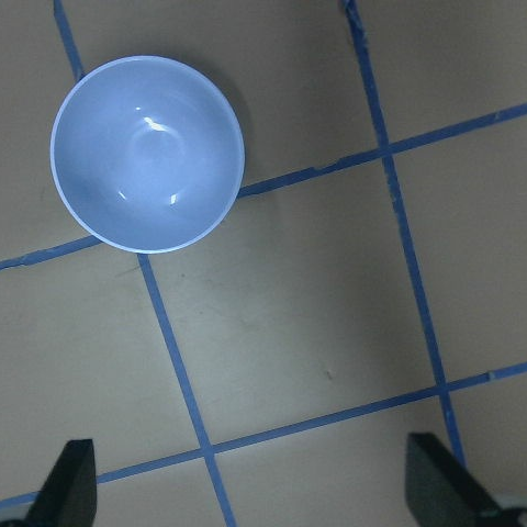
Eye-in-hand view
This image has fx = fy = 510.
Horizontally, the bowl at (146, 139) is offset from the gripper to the left.
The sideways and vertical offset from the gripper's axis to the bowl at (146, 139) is 68 mm left and 135 mm up.
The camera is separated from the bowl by 451 mm.
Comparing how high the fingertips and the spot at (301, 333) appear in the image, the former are lower.
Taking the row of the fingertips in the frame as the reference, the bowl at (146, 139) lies above it.
